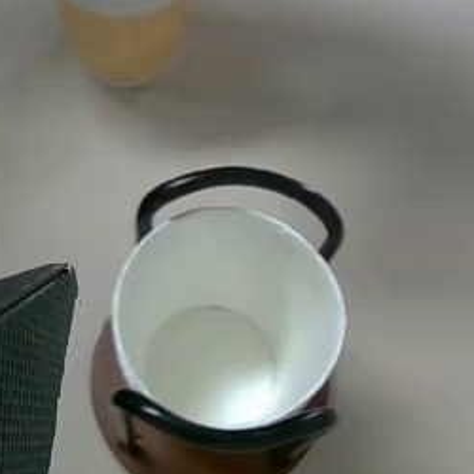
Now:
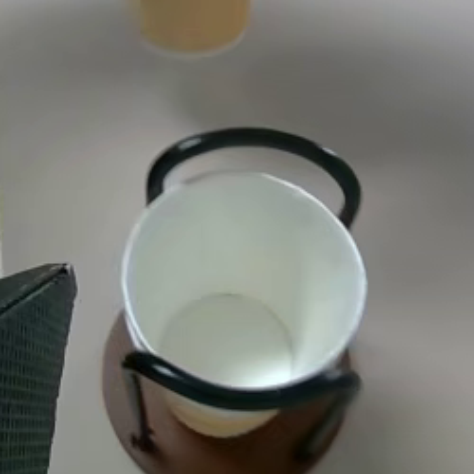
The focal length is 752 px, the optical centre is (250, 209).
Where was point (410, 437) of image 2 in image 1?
[386, 440]
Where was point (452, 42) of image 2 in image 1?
[440, 43]
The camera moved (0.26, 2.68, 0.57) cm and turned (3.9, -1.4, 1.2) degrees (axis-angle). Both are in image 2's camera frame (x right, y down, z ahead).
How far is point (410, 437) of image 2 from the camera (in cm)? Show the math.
Match in image 1: (386, 440)
Lens distortion: small
Without the rotation = (386, 440) rotated by (-3.9, 1.4, -1.2) degrees = (414, 495)
Shift in y = 495 - 437 = 58 px
Pixels from centre = 495 - 209 = 286 px
Depth = (focal length * move down - pixels from centre * move ahead) / shift = (752 * 2.68 - 286 * 0.57) / 58 = (2015.36 - 163.02) / 58 = 1852.34 / 58 = 31.9 cm
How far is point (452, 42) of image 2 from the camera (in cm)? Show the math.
Match in image 1: (440, 43)
Lens distortion: small
Without the rotation = (440, 43) rotated by (-3.9, 1.4, -1.2) degrees = (454, 91)
Shift in y = 91 - 42 = 49 px
Pixels from centre = 91 - 209 = -118 px
Depth = (focal length * move down - pixels from centre * move ahead) / shift = (752 * 2.68 - (-118) * 0.57) / 49 = (2015.36 - (-67.26)) / 49 = 2082.62 / 49 = 42.5 cm
